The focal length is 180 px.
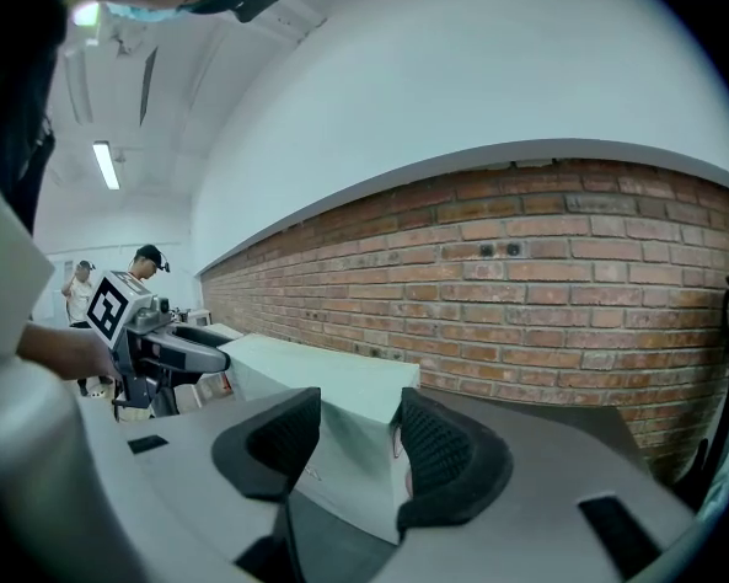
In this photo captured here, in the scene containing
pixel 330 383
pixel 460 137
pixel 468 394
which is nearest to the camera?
pixel 330 383

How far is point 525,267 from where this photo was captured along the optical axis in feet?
1.317

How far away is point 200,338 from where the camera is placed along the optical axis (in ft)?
0.712

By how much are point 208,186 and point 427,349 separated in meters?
2.991

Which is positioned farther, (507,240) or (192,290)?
(192,290)

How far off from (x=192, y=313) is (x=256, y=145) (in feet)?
10.887

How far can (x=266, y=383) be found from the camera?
121 millimetres

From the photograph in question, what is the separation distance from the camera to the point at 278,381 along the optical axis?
11.3 centimetres

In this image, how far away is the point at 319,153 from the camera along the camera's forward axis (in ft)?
1.954

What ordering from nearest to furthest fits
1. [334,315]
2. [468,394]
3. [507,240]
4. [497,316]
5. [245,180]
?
1. [507,240]
2. [497,316]
3. [468,394]
4. [334,315]
5. [245,180]

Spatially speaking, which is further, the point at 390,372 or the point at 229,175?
the point at 229,175

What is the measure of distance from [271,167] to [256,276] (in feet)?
2.574

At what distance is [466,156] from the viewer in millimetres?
365

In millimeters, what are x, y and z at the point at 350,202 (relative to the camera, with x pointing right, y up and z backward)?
(-53, 359, -703)

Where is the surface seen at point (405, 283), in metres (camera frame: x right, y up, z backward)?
(0.137, 0.027, -0.615)

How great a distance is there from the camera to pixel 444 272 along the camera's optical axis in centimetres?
53.4

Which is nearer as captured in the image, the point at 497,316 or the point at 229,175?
the point at 497,316

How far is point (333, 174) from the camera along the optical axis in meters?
0.567

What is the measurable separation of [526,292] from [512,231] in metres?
0.166

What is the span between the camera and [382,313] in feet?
2.218

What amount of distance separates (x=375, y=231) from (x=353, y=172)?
0.713ft

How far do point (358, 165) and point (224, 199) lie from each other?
1.520 m

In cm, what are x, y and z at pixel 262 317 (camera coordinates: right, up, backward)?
(-77.5, -19.9, -129.2)
